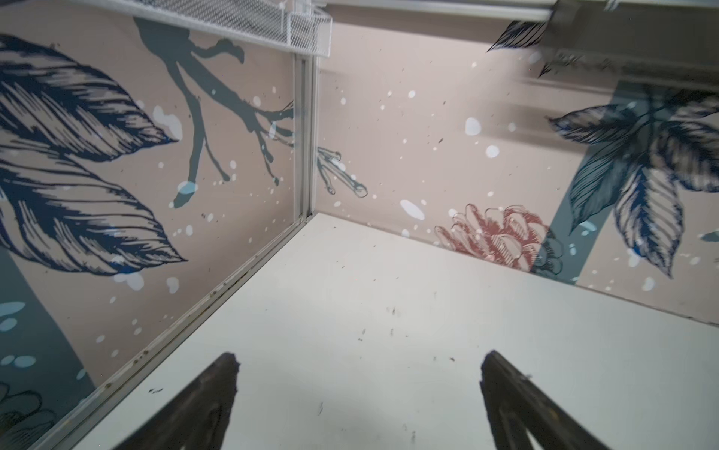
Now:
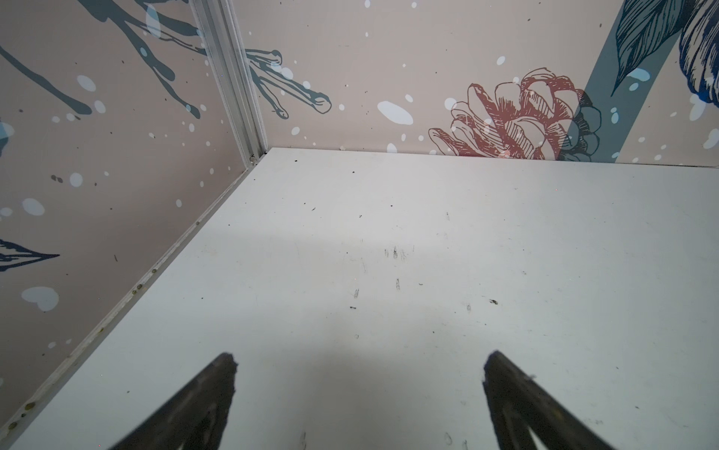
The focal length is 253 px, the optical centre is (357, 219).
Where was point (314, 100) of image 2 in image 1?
[355, 187]
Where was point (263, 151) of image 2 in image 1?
[310, 212]
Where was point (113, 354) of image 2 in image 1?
[213, 330]
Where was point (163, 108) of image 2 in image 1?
[261, 179]
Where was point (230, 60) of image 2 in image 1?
[306, 152]
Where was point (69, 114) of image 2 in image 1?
[220, 181]
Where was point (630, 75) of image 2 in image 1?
[582, 225]
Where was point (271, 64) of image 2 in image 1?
[332, 159]
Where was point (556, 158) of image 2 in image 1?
[529, 270]
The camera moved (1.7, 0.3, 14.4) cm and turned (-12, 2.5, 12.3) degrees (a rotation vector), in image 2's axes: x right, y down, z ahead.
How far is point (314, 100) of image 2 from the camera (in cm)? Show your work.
Match in image 1: (355, 187)
Lens distortion: small, but non-square pixels can throw off triangulation
Depth by eye ≈ 44.8 cm
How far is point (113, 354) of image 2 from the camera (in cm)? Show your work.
Match in image 1: (213, 330)
Lens distortion: small, but non-square pixels can throw off triangulation
Depth by eye ≈ 20.1 cm
